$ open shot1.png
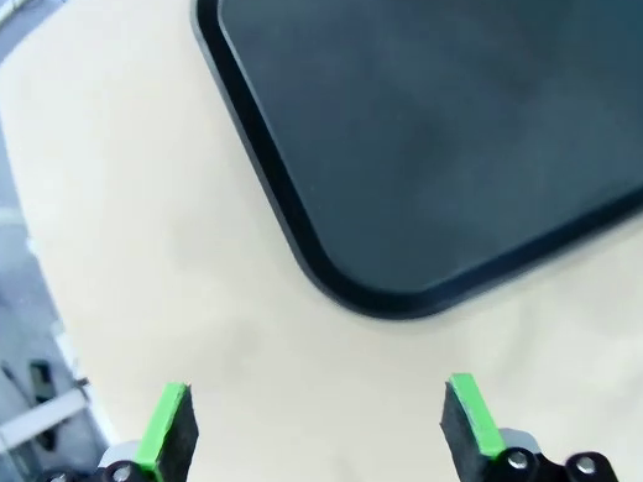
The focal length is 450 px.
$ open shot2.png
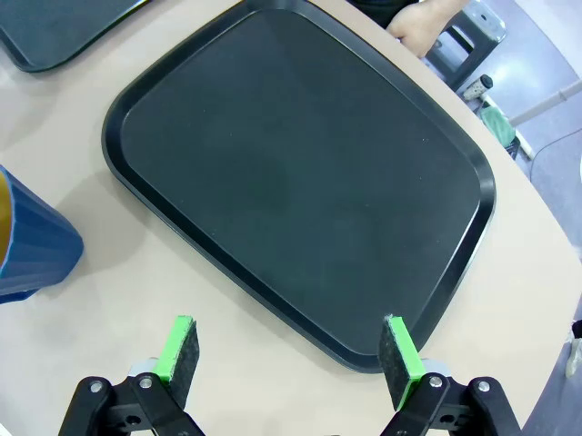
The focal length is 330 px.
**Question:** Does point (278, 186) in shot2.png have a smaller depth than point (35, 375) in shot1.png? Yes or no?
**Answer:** yes

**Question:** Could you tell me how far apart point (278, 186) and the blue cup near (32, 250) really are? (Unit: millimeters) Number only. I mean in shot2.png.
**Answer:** 191

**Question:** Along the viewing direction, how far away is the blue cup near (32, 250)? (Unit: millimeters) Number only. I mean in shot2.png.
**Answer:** 141

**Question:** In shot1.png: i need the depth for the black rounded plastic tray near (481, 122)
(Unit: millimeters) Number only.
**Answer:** 232

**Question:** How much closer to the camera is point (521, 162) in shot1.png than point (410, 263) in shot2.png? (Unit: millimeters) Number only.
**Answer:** 57

